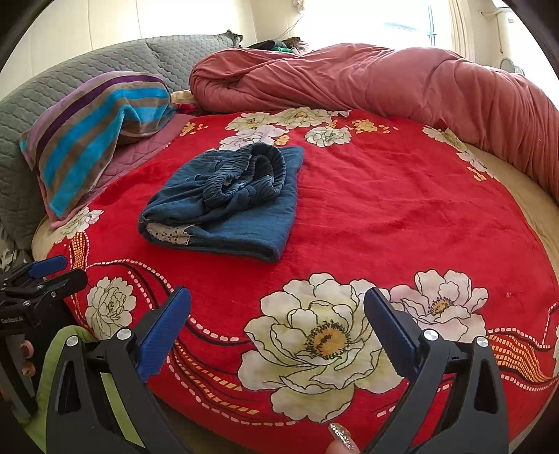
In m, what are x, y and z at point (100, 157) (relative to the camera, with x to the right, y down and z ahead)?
(-0.481, -0.200, 0.410)

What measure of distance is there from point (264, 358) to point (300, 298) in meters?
0.057

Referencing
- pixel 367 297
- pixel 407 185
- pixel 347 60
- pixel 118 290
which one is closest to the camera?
pixel 367 297

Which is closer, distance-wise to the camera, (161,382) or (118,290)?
(161,382)

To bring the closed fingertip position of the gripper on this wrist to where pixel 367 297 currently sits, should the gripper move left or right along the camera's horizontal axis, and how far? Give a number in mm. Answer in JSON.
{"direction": "right", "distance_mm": 49}

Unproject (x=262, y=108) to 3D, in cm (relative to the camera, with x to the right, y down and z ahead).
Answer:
(-5.2, -42.8, 66.6)

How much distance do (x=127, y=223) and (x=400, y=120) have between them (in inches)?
26.94

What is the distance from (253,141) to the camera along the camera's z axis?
454 mm

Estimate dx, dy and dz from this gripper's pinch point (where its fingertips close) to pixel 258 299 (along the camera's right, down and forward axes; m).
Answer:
(-0.017, 0.021, 0.045)

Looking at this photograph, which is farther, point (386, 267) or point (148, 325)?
point (386, 267)

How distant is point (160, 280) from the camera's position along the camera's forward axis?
202mm

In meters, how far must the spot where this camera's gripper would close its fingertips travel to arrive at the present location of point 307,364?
0.061

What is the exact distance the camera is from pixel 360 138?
0.410 m

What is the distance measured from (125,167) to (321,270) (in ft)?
2.136

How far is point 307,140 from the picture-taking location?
16.69 inches

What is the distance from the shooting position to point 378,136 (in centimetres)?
40.9

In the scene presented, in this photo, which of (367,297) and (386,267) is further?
(386,267)

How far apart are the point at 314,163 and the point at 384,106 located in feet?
1.215

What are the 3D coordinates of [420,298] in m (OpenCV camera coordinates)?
(0.122, 0.057, 0.147)

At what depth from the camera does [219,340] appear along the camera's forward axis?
0.491 ft

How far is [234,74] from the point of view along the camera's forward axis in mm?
658

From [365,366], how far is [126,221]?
1.248 ft

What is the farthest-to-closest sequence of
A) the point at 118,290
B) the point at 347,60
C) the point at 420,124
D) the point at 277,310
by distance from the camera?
the point at 347,60, the point at 420,124, the point at 118,290, the point at 277,310

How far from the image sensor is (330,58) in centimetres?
54.7

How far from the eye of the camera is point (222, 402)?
0.117 m

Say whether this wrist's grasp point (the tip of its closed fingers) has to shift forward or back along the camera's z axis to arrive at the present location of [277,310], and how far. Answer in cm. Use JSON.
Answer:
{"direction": "forward", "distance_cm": 3.3}

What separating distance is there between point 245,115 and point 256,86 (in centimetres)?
14.8
